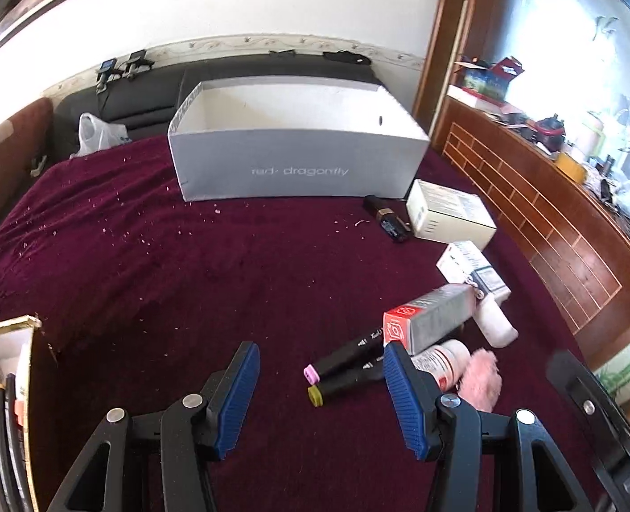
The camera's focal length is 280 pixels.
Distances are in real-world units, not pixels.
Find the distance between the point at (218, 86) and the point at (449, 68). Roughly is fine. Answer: Approx. 52 in.
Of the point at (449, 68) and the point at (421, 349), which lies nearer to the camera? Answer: The point at (421, 349).
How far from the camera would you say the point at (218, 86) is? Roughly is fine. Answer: Approx. 13 in.
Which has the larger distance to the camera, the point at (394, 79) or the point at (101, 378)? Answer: The point at (394, 79).
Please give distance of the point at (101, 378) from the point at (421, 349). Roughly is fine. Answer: Approx. 10 in.
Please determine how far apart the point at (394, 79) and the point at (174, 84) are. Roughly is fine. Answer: Approx. 47 in.
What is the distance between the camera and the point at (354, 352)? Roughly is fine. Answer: Approx. 7 in.
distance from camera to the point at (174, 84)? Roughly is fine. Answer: Approx. 37 in.
